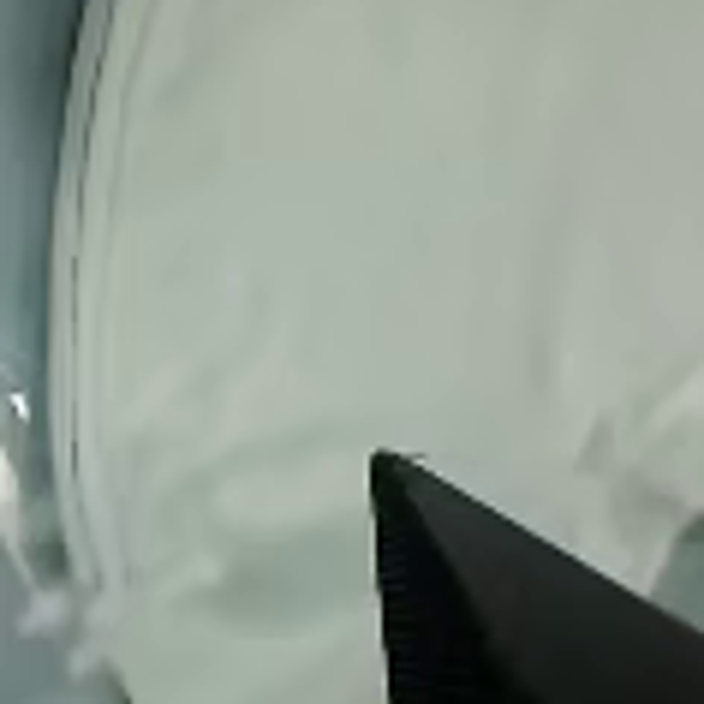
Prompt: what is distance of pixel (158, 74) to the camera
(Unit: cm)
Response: 22.6 cm

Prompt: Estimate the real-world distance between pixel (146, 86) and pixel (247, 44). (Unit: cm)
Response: 2.0 cm

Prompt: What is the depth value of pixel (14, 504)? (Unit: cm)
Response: 25.9 cm

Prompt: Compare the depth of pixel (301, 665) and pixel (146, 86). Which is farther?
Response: pixel (301, 665)

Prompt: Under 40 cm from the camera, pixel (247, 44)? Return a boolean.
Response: true

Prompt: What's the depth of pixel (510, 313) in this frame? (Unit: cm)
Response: 33.5 cm

